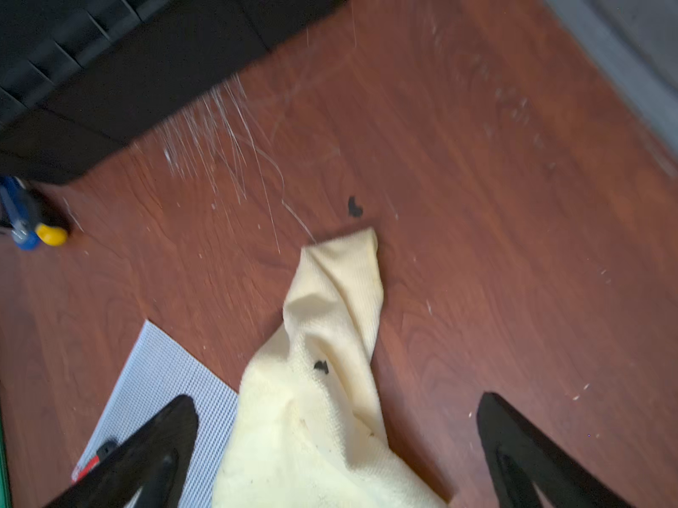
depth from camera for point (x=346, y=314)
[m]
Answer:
~0.210 m
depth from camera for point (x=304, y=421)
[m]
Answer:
~0.201 m
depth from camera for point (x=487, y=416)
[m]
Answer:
~0.087 m
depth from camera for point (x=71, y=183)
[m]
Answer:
~0.332 m
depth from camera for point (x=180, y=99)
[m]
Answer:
~0.285 m
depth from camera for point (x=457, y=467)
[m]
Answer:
~0.206 m
